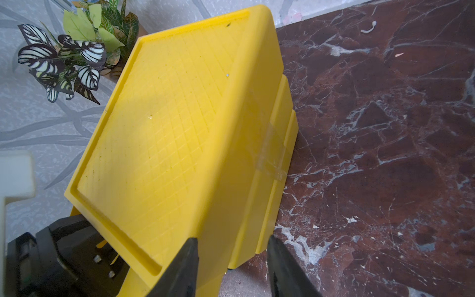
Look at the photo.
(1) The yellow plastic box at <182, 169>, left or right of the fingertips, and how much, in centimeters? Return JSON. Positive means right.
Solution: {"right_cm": -3.8}
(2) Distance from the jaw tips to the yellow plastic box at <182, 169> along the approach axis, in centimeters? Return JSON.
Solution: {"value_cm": 4.1}
